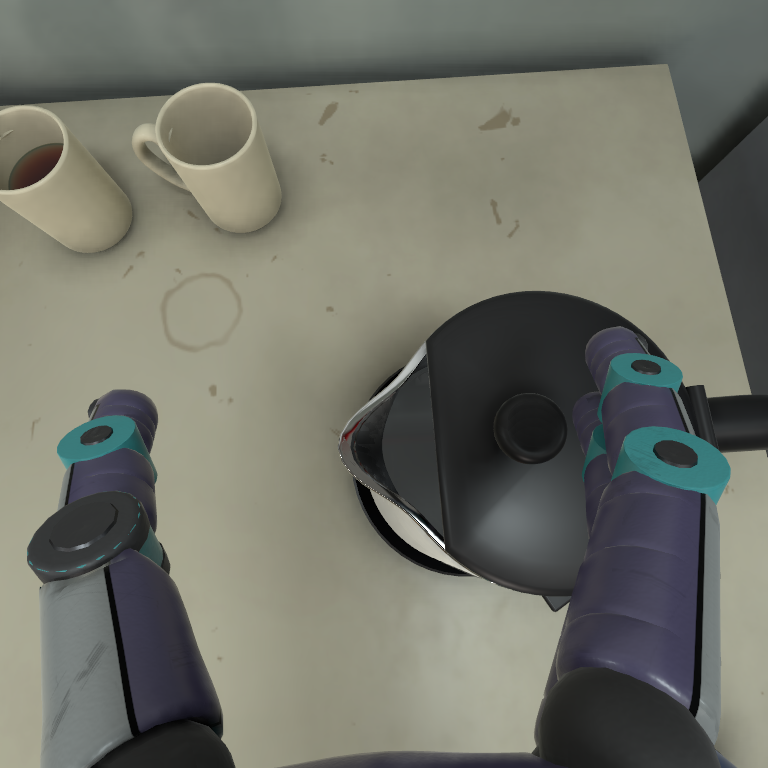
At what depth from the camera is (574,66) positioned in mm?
490

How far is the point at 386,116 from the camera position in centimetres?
45.8

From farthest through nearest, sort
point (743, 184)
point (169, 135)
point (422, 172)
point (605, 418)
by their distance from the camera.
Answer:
point (743, 184), point (422, 172), point (169, 135), point (605, 418)

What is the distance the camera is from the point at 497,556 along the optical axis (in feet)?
0.516

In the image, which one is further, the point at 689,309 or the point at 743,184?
the point at 743,184

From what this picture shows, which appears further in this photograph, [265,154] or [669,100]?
[669,100]

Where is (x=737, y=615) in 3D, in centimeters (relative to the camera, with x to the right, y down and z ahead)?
(28.3, 18.6, 35.4)

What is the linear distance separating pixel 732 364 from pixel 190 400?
1.603ft

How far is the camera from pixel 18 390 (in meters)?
0.397

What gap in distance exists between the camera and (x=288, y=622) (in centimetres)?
35.5

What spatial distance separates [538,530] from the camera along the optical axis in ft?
0.515

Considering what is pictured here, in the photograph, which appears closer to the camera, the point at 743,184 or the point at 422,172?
the point at 422,172

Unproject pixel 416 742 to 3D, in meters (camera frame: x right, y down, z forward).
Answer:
(0.025, 0.273, 0.336)

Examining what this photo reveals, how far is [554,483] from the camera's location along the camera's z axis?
15.9 centimetres

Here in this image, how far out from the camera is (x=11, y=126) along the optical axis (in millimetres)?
359

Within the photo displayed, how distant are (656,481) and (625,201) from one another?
0.461 m

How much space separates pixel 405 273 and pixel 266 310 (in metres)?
0.135

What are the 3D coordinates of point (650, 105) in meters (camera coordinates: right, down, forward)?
(0.277, -0.289, 0.458)

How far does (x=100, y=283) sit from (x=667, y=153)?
22.57 inches

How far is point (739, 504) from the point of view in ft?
1.221

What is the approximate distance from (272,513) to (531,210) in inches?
14.68

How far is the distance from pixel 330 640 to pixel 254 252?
0.349 m

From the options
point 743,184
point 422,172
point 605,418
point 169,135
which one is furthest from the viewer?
point 743,184
